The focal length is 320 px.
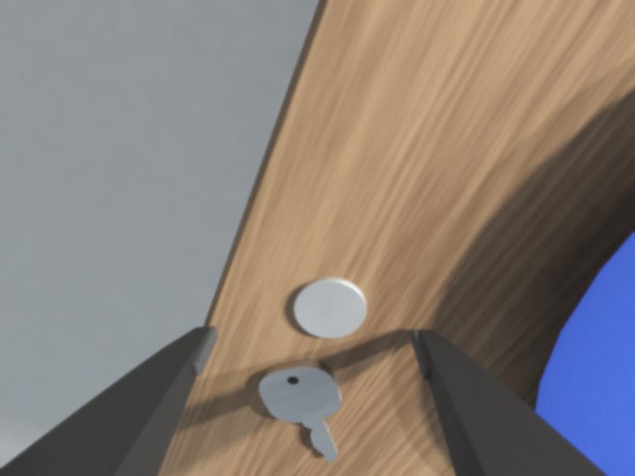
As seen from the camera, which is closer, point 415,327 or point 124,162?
point 415,327

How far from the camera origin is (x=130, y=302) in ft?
3.62

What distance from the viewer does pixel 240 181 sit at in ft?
2.97

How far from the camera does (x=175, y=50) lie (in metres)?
0.77

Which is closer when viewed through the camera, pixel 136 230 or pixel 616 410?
pixel 616 410

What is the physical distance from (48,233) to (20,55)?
1.628 ft

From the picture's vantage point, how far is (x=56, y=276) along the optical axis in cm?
106.4

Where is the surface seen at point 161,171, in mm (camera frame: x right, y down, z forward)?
(-440, -188, 899)

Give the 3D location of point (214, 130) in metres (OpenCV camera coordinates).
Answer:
(-0.273, -0.287, 0.846)

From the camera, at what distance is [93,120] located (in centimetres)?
84.4

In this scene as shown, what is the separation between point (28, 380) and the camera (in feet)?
4.23

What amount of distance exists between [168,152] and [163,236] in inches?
10.51

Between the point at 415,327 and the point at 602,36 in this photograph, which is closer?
the point at 602,36

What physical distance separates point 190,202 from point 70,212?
37.2cm

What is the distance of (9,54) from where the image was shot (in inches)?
30.81

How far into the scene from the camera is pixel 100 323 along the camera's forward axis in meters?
1.15

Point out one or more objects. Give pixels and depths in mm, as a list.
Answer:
- coin [330, 307]: 93 mm
- key [303, 398]: 109 mm

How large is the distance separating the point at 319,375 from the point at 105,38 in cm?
98.3
